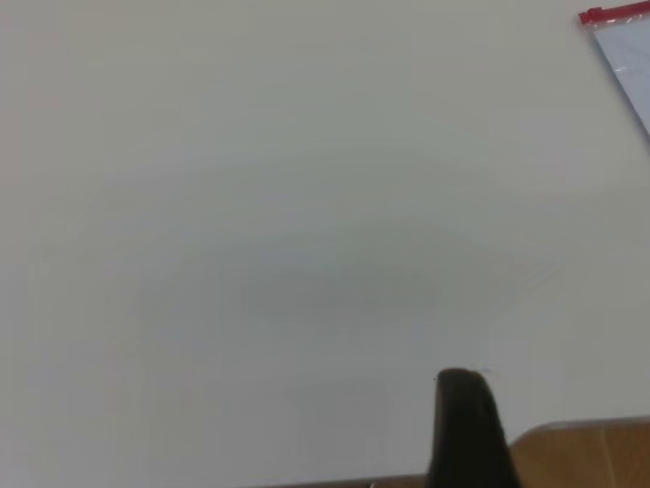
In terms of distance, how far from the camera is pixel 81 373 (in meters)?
0.487

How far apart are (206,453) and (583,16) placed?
0.444 metres

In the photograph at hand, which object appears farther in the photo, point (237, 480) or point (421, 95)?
point (421, 95)

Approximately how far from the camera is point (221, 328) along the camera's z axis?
496 mm

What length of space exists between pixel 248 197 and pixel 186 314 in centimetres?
9.7

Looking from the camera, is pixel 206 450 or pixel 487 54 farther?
pixel 487 54

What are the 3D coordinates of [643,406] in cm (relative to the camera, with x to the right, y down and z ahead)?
(20.1, 10.3, 46.4)

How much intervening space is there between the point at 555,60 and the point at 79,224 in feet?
1.255

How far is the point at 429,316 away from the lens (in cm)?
49.4

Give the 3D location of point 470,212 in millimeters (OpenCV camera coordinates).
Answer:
(105, -23, 528)

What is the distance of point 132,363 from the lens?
1.602 ft

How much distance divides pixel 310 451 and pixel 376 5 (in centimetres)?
36.5

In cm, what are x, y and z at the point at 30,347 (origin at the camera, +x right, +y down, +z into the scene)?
(-19.4, 6.9, 49.5)

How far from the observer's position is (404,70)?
58.3 centimetres

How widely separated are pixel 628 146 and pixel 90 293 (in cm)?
40.2

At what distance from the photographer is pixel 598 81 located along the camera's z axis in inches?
22.50

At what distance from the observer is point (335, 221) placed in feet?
1.733

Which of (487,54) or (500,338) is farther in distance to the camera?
(487,54)

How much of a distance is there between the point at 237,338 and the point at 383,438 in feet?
0.383

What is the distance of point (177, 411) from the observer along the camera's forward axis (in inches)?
18.63

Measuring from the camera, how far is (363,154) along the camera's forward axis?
1.810ft
